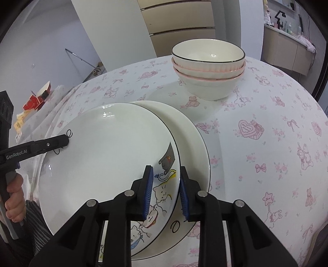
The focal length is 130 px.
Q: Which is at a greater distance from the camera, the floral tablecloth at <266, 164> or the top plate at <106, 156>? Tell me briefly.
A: The top plate sits farther back.
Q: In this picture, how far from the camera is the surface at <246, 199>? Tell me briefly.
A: 109 mm or so.
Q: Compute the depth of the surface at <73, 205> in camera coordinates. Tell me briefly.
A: Roughly 131 mm.
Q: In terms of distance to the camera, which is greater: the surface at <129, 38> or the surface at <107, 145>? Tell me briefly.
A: The surface at <129, 38> is further.
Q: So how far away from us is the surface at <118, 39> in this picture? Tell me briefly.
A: The surface at <118, 39> sits about 1152 mm away.
